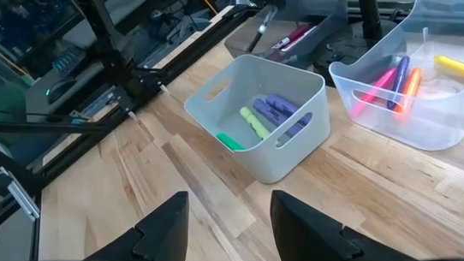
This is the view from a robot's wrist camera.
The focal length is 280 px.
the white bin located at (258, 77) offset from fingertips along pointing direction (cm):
39
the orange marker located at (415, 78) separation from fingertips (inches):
14
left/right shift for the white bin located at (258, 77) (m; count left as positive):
-0.08
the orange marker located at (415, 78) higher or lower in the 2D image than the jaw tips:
higher
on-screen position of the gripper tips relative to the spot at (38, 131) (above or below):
below
